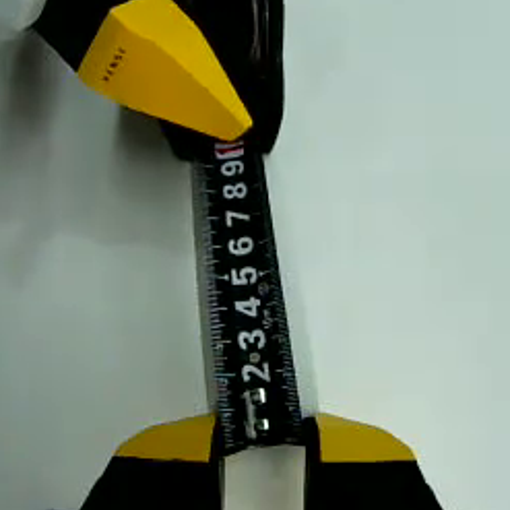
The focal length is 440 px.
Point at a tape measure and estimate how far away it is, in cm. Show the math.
Location: (252, 370)
Opposite edges: (205, 301), (280, 290)
Size in pixels = √((280 − 205)² + (301 − 290)²) = 76 px
Actual size ≈ 2.1 cm
Distance from the camera = focal length × actual size / size in pixels = 440 × 2.1 / 76 = 12.2 cm
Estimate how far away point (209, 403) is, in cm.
12.8
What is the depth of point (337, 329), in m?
0.14
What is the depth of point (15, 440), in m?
0.12
